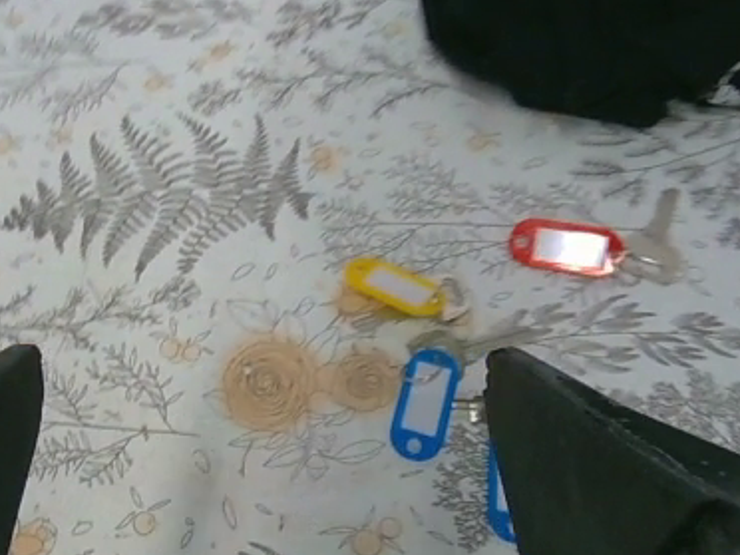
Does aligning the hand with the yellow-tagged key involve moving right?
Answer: yes
